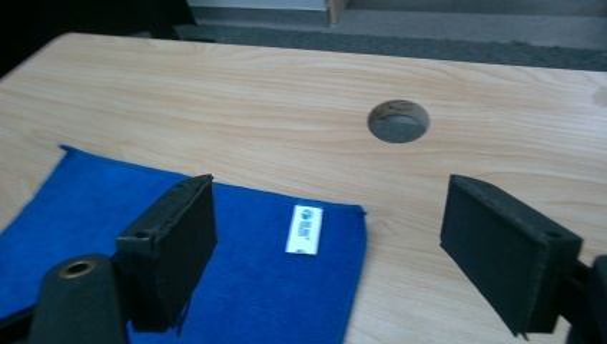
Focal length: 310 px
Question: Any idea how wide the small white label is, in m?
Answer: roughly 0.021 m

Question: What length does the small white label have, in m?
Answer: roughly 0.034 m

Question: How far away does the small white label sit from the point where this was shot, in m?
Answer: roughly 0.217 m

